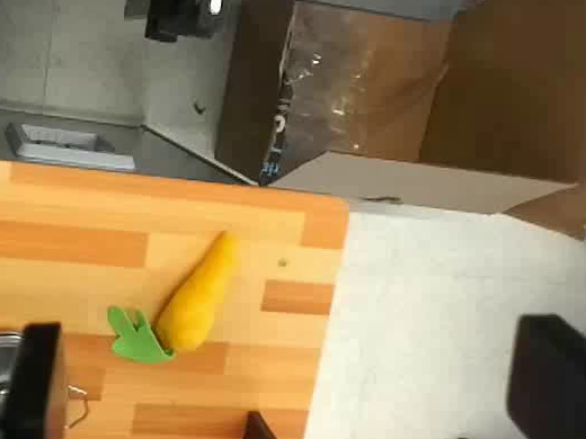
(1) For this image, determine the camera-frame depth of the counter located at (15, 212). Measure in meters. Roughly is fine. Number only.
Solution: 0.61
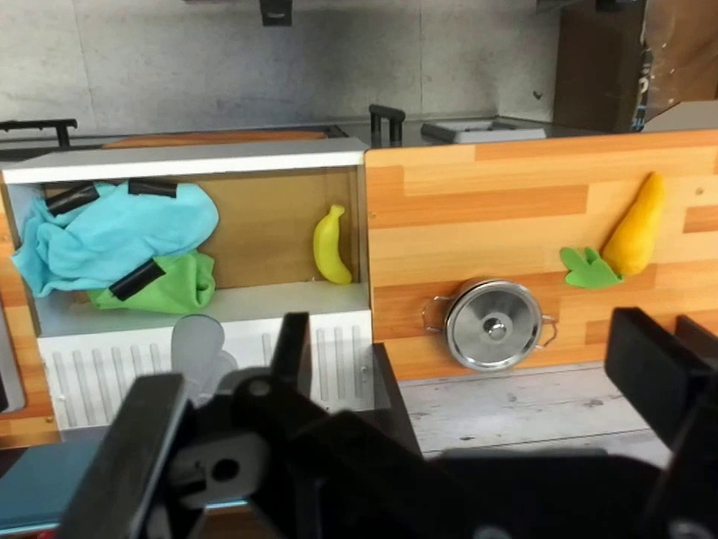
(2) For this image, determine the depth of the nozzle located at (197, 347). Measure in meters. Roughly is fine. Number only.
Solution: 0.38
